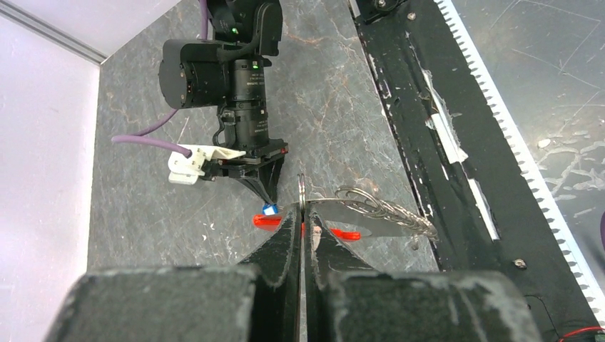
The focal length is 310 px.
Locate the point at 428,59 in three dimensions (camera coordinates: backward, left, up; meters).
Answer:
(-0.415, -0.164, 0.152)

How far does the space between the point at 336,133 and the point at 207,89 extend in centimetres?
20.2

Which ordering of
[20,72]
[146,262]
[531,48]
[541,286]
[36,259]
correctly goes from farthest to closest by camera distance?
[20,72] → [36,259] → [146,262] → [531,48] → [541,286]

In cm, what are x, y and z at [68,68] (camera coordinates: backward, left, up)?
(-82.3, 64.4, 27.9)

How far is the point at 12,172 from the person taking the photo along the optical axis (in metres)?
0.64

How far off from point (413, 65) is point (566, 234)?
26.6cm

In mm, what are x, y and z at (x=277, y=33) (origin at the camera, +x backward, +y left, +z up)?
(-347, 34, 156)

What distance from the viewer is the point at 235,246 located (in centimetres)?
49.3

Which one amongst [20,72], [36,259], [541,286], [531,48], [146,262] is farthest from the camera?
[20,72]

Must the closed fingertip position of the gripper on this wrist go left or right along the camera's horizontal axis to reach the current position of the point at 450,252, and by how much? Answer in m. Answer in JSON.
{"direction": "right", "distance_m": 0.164}

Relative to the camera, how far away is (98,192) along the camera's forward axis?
0.72 m

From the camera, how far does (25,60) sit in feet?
2.42

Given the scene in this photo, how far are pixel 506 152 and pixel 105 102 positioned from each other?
0.91 meters

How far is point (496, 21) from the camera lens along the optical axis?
38.6cm

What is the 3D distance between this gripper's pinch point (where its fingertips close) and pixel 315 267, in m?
0.07

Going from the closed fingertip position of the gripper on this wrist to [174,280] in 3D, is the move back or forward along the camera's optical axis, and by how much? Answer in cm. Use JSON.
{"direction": "back", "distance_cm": 11.6}

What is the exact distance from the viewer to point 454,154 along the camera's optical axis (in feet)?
1.22

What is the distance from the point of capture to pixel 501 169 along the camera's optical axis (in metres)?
0.34

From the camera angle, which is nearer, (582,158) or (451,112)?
(582,158)

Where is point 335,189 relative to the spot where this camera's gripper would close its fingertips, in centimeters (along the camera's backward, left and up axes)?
(-28.6, -4.2, -0.6)

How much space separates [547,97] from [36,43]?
107.3 cm

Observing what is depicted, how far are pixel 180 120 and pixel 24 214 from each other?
0.38 meters

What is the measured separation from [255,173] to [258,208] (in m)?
0.12

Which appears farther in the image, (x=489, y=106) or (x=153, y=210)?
(x=153, y=210)

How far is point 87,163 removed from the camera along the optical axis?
0.77 meters

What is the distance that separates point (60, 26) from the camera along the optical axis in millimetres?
801
